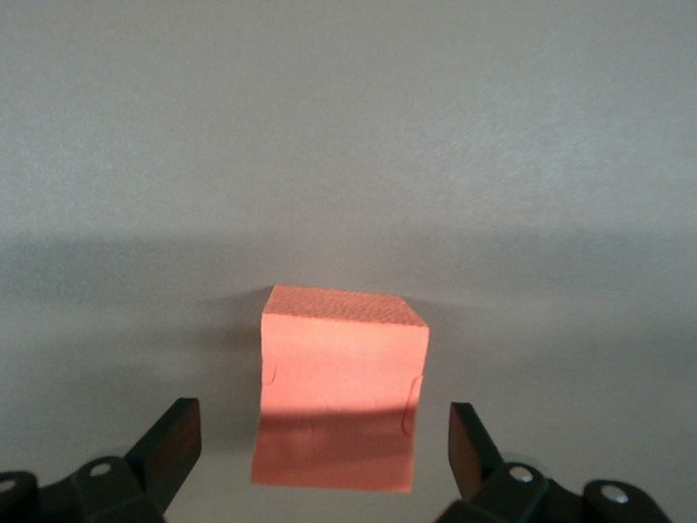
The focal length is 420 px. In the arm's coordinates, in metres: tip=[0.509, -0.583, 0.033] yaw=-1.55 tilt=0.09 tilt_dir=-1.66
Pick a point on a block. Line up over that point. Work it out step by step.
Block: pixel (340, 387)
Spot straight below the gripper: (325, 425)
Gap right in the image ≈ 0.005 m
Gap up in the image ≈ 0.024 m
Image right, in the arm's axes = (cos(yaw), sin(yaw)) = (cos(-1.55), sin(-1.55)) = (0.021, -1.000)
Image up, in the arm's axes = (-sin(yaw), cos(yaw)) = (1.000, 0.021)
Move = gap right × image right + gap up × image up = 0.005 × (0.021, -1.000) + 0.024 × (1.000, 0.021) = (0.024, -0.004) m
Goal = tip + move = (0.509, -0.583) + (0.024, -0.004) = (0.533, -0.587) m
Distance to move = √(0.024² + (-0.004)²) = 0.024 m
Already lined up (within 0.02 m)? 0.024 ≥ 0.02, so no
